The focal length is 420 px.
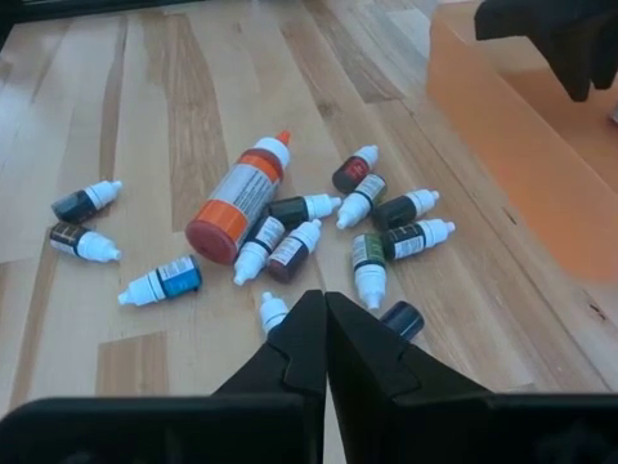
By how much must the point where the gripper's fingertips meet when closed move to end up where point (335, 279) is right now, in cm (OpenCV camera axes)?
(1.2, 1.0, 14.8)

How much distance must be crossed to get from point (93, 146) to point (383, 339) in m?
0.343

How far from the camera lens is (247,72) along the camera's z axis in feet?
1.381

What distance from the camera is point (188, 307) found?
242 millimetres

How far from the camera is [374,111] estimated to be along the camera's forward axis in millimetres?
376

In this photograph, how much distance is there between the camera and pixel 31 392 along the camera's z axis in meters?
0.207

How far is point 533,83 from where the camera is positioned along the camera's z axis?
40.6 cm

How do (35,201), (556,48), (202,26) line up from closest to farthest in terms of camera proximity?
(35,201) → (556,48) → (202,26)

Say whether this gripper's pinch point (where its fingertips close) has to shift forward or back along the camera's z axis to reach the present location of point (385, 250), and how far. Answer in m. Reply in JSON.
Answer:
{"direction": "forward", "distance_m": 0.149}

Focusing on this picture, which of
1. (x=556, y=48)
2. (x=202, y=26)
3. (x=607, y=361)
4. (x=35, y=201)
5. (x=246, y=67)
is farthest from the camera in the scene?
(x=202, y=26)

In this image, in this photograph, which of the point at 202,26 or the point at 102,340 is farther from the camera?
the point at 202,26

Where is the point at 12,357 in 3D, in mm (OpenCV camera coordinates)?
(-164, 70, 219)

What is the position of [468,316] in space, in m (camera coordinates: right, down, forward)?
(0.090, 0.048, 0.242)

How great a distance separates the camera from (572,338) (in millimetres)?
235

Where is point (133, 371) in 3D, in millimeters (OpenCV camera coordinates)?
(-94, 75, 216)

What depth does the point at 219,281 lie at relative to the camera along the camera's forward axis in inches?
10.05

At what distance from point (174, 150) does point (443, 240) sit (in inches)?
8.66

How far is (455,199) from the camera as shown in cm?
30.4

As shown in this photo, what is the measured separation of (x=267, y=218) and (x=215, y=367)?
0.312 ft

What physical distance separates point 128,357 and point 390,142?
0.251m

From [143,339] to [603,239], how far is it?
9.98 inches

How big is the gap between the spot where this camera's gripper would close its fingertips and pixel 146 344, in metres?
0.157

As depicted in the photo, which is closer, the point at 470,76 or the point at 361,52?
the point at 470,76

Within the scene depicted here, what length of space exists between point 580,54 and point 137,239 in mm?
360

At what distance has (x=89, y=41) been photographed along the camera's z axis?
47.0 centimetres

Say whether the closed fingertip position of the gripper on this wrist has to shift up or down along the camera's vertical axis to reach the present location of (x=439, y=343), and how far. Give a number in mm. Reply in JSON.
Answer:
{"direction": "down", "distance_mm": 41}

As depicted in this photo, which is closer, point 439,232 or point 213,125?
point 439,232
